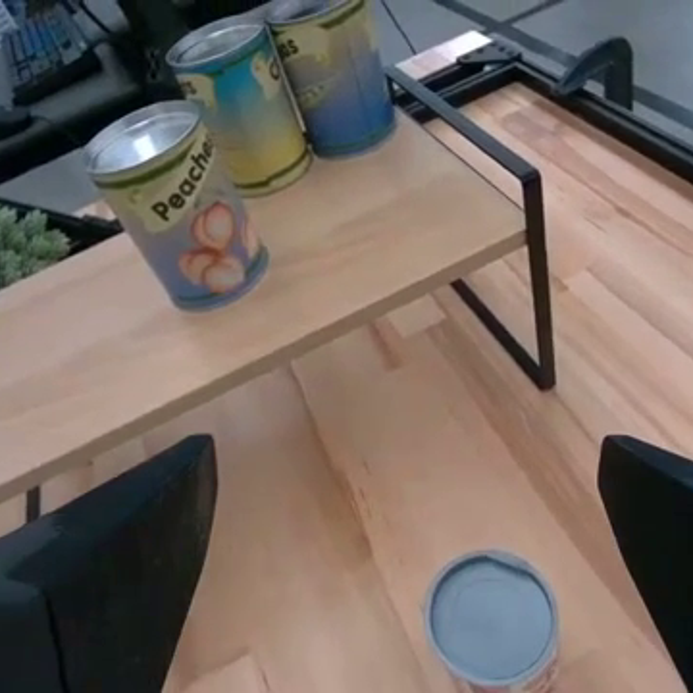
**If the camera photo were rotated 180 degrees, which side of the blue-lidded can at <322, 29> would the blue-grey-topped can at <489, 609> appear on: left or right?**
left

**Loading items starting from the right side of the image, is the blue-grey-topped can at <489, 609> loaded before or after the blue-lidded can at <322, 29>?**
before

